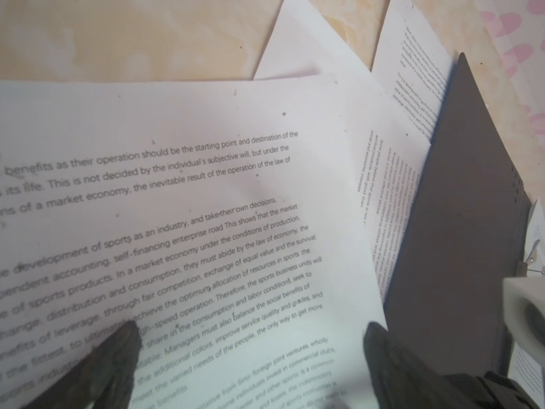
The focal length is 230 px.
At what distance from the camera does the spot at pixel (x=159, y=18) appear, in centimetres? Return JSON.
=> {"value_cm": 10.2}
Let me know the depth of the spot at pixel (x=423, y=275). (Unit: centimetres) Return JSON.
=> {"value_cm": 22.1}
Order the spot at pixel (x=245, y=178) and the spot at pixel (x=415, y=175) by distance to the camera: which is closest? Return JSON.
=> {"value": "spot at pixel (x=245, y=178)"}
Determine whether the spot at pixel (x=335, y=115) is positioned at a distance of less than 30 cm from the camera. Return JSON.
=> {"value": true}
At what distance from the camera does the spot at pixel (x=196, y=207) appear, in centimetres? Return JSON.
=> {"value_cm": 10.9}
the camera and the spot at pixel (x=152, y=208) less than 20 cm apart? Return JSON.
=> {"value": true}
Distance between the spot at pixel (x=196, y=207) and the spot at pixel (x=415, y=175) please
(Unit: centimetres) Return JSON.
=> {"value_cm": 19.9}
